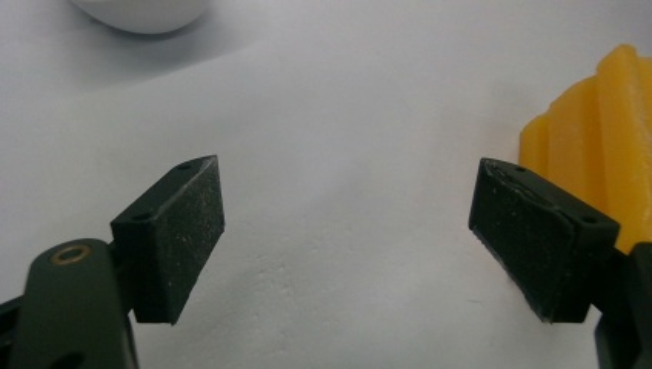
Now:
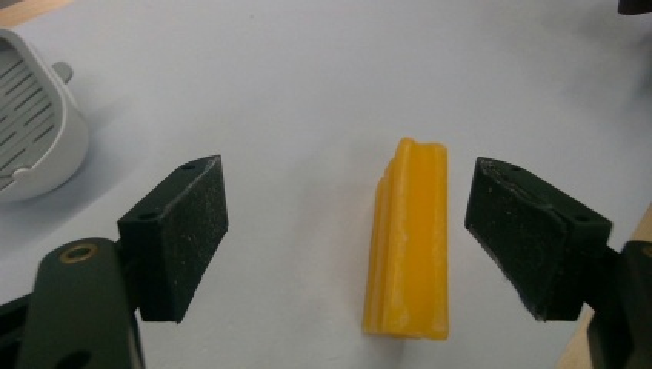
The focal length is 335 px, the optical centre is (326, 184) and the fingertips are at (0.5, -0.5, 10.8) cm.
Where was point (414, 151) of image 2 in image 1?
[637, 62]
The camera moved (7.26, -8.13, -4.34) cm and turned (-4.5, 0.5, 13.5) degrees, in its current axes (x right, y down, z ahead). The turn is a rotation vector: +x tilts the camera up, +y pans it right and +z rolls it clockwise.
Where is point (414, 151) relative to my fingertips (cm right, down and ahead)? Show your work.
In image 1: (637, 62)
Lens distortion: small
With the camera's turn undone = (637, 62) rotated by (4.5, -0.5, -13.5) degrees = (603, -40)
Parallax in y = -40 - 151 = -191 px
Pixels from centre = -40 - 184 = -224 px
Depth = (focal length · move down - pixels from centre · move ahead) / parallax = (335 · (-8.13) - (-224) · (-4.34)) / (-191) = (-2723.55 - 972.16) / (-191) = -3695.71 / (-191) = 19.3 cm
Right of the camera = (x - centre x) · depth / focal length = (414 - 326) · 19.3 / 335 = 5.1 cm
Down from the camera = (y - centre y) · depth / focal length = (151 - 184) · 19.3 / 335 = -1.9 cm
From the fingertips = (right, down, depth) - fingertips = (5.1, -1.9, 19.3) - (0.5, -0.5, 10.8) = (4.6, -1.4, 8.5) cm
Would closing now pinch that exact spot? no
